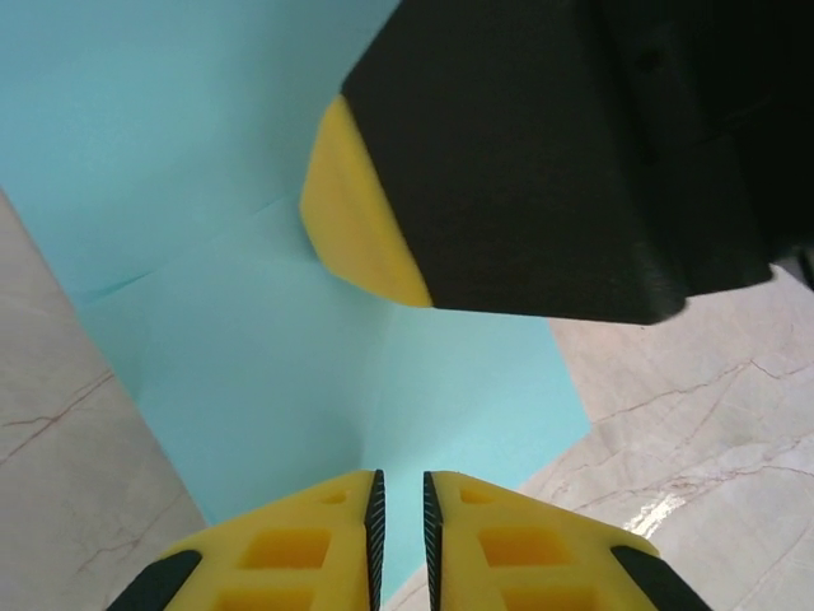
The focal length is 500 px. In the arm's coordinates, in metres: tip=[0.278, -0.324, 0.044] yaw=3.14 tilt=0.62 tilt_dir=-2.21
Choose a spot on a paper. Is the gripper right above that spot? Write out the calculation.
Paper: at (159, 120)
Going straight down, the gripper lands at: (361, 461)
Error right in the picture: about -0.043 m
Error up in the picture: about 0.074 m
Picture right, in the arm's axes = (cos(yaw), sin(yaw)) = (cos(3.14), sin(3.14)) = (-1.000, 0.002)
Picture up, in the arm's axes = (-sin(yaw), cos(yaw)) = (-0.002, -1.000)
Move = error right * picture right + error up * picture up = -0.043 * (-1.000, 0.002) + 0.074 * (-0.002, -1.000) = (0.043, -0.074) m
Target = tip + move = (0.278, -0.324) + (0.043, -0.074) = (0.321, -0.398) m
Length of the move = sqrt(0.043^2 + (-0.074)^2) = 0.086 m
Lined up (within 0.02 m)? 0.086 >= 0.02, so no
